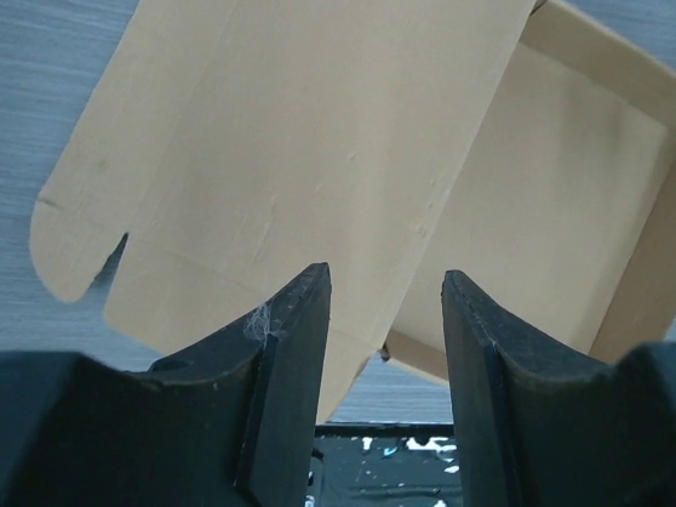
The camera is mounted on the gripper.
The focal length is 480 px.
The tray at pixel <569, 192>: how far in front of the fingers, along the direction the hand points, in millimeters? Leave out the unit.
180

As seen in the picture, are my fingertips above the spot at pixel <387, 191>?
no

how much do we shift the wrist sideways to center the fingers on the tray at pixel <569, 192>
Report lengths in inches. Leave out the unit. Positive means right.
5.9

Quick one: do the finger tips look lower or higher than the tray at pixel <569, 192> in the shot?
lower

